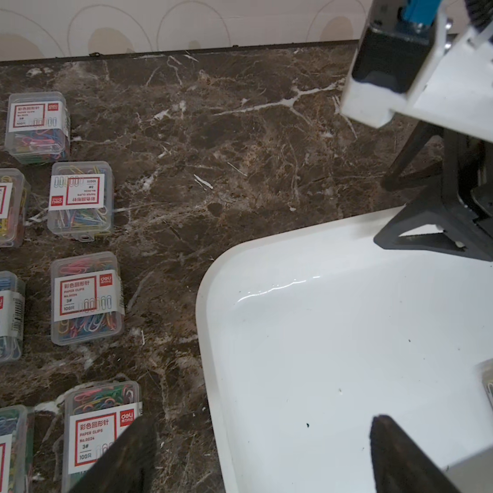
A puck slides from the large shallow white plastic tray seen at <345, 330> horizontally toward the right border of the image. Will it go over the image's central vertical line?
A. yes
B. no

B

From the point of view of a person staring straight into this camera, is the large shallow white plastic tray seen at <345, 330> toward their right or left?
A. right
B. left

B

